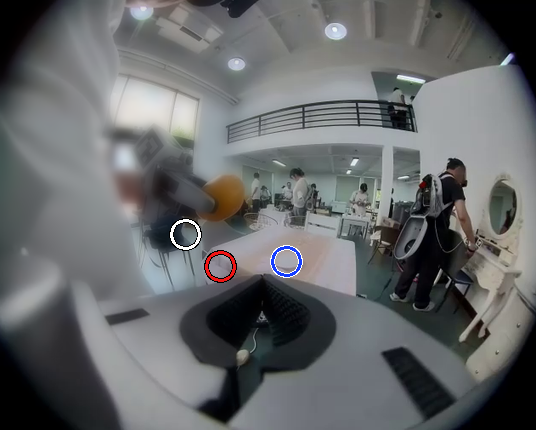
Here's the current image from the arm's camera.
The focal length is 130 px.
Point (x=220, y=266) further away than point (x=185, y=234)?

no

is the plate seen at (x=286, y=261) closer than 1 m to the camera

yes

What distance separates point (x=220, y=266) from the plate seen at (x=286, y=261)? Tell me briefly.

Close to 0.34 m.

